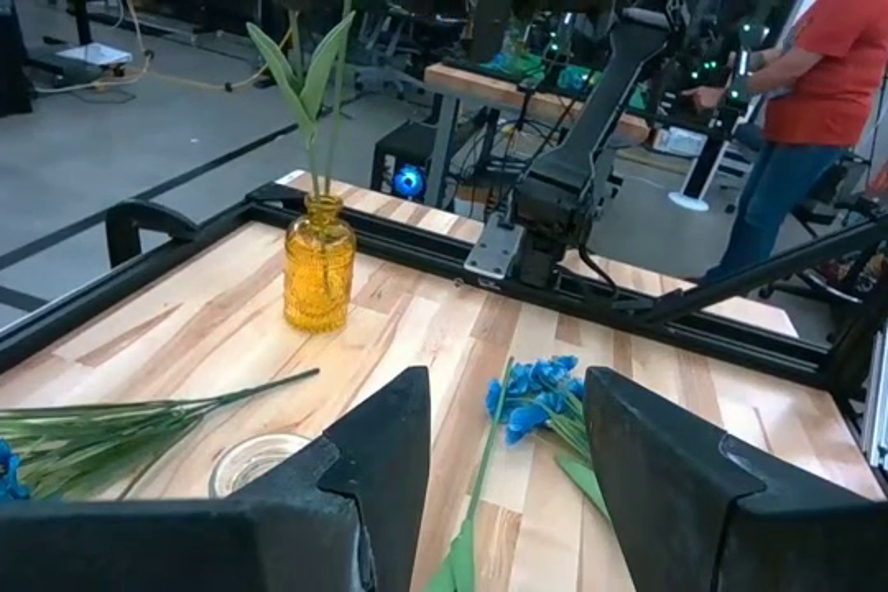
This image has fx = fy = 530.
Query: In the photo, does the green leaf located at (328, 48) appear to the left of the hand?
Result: yes
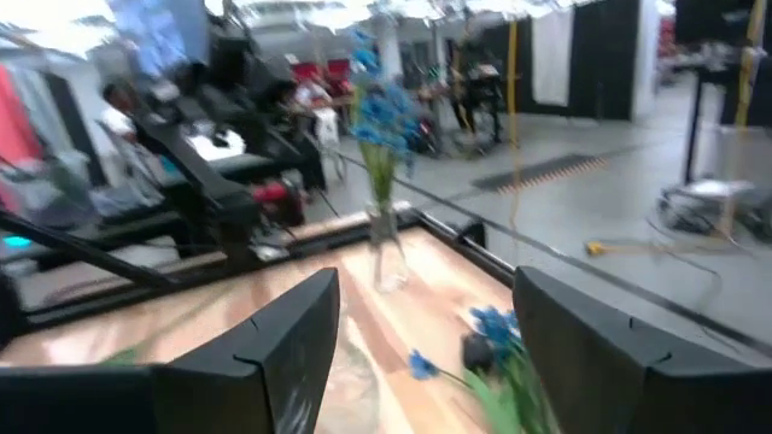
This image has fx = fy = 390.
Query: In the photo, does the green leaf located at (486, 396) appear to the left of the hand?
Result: no
